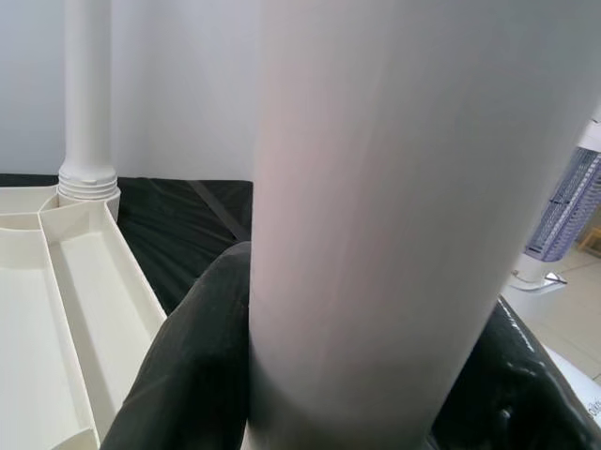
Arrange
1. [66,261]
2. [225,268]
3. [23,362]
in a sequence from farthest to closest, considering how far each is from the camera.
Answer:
1. [66,261]
2. [23,362]
3. [225,268]

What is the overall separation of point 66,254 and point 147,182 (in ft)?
0.587

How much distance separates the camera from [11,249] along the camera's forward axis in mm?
292

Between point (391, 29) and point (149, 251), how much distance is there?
0.383m

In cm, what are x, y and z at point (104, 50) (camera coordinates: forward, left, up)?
(37.3, 19.3, 16.8)

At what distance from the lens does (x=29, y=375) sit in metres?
0.221

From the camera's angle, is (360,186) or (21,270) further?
(21,270)

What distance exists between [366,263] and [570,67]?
0.035 m

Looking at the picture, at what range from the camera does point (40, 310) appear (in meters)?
0.266

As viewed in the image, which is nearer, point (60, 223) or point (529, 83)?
point (529, 83)

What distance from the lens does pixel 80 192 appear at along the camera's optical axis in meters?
0.408

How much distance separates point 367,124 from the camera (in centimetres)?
5.0

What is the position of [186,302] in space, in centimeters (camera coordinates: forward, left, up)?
(6.2, 1.9, -1.3)

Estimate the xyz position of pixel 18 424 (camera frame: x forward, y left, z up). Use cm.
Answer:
(19.6, 14.5, -10.5)

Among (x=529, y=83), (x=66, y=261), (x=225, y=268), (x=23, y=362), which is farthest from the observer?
(x=66, y=261)

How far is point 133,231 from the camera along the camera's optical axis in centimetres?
42.3

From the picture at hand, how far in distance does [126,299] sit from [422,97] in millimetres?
315

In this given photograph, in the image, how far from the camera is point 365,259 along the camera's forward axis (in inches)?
2.22

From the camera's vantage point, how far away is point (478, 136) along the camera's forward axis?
1.87 inches

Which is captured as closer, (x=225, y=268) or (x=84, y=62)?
(x=225, y=268)

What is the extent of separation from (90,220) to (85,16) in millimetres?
195

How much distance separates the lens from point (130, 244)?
0.393m

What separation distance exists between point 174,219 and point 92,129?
135 mm
